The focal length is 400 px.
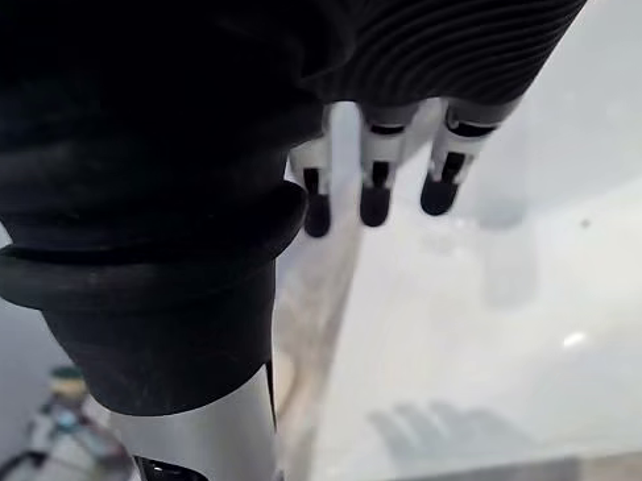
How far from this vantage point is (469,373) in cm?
30.4

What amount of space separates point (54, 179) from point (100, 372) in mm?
31

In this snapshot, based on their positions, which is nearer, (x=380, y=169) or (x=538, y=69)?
(x=538, y=69)

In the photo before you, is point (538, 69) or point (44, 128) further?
point (538, 69)

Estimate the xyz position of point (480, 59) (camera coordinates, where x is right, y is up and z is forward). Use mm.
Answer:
(29, 32, 73)

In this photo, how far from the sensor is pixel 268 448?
0.261 feet

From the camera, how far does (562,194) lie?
35.5 cm

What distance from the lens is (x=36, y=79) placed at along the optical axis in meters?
0.042

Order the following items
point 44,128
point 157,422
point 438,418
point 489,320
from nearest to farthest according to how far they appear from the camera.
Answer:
point 44,128
point 157,422
point 438,418
point 489,320

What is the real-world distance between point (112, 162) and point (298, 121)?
24 millimetres

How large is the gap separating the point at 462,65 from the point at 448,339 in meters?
0.305

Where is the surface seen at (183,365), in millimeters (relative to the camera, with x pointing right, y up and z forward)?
(-21, -19, 62)

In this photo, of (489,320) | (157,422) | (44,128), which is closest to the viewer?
(44,128)

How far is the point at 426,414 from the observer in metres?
0.281

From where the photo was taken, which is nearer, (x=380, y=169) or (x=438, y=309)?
(x=380, y=169)

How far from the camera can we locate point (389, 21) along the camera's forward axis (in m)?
0.066

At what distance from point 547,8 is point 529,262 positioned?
1.139ft

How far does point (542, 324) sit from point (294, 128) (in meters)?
0.322

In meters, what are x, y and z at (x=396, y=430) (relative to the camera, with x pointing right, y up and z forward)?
(0.054, -0.135, 0.274)

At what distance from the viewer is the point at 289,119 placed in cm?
5.7

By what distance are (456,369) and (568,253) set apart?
0.144 meters

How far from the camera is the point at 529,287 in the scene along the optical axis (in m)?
0.347

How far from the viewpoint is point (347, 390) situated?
305 mm
